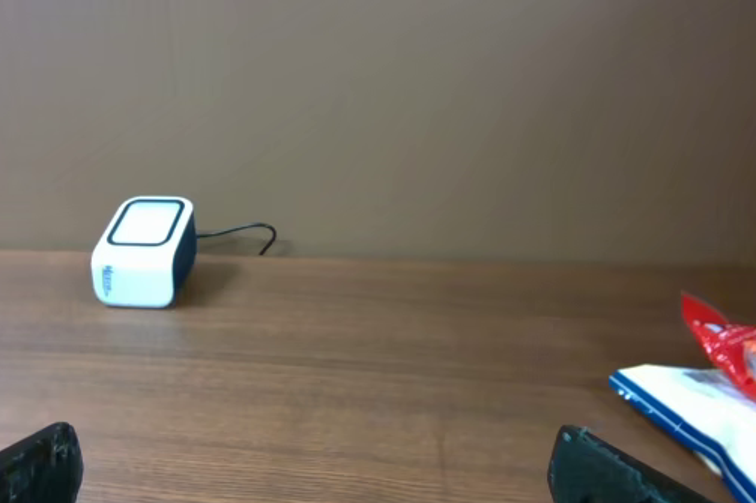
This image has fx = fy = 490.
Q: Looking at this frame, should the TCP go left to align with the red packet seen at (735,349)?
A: no
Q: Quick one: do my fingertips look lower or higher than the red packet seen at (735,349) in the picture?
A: lower
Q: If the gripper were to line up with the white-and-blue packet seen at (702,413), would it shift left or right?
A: right
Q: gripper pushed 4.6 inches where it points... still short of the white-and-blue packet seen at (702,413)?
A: yes
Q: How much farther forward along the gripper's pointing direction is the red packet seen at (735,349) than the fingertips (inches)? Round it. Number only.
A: 8
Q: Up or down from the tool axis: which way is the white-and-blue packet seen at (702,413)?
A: down
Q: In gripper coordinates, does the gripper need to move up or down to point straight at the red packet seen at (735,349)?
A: down
